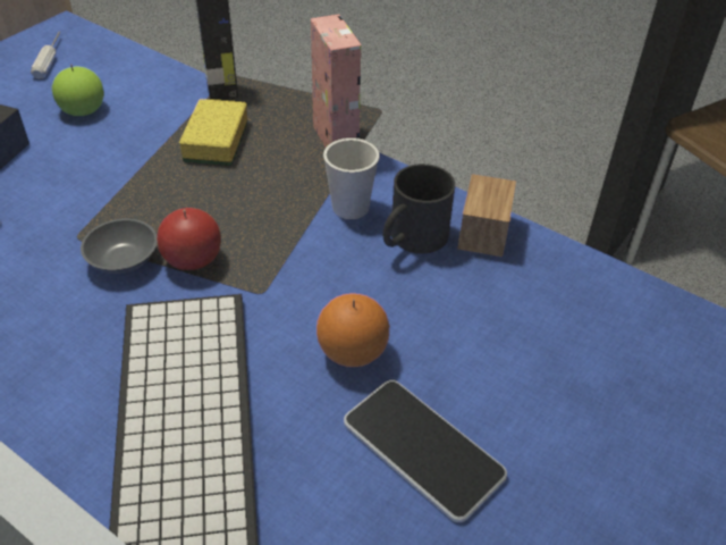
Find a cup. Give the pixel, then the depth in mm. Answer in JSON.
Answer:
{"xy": [351, 183], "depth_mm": 985}

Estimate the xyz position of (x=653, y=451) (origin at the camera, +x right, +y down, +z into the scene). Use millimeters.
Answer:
(289, 177, 799)

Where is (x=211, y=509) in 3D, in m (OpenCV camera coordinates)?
(-0.137, 0.213, 0.726)

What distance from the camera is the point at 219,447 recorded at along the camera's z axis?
2.532 ft

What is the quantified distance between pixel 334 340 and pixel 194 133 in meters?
0.431

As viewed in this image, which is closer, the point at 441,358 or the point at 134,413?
the point at 134,413

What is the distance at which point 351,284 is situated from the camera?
95.3 cm

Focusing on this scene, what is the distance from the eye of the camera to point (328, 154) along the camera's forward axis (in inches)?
39.52

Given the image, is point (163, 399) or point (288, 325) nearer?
point (163, 399)

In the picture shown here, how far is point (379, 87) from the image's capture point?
2.882 meters

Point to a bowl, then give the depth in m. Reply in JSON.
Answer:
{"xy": [119, 245], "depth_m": 0.985}

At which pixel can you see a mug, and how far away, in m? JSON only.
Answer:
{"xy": [416, 216], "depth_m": 0.951}

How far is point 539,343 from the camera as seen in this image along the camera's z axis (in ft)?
2.936

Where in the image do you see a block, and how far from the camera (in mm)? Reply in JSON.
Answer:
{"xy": [487, 215], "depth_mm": 959}

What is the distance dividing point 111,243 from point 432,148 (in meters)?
1.773

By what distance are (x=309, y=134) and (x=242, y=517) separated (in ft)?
2.000

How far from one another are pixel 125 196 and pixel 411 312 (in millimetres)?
417

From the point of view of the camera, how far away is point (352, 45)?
1.010 meters

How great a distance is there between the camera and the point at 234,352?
33.66 inches

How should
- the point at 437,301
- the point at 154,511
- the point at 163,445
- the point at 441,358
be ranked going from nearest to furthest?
the point at 154,511, the point at 163,445, the point at 441,358, the point at 437,301

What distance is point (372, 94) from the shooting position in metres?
2.849
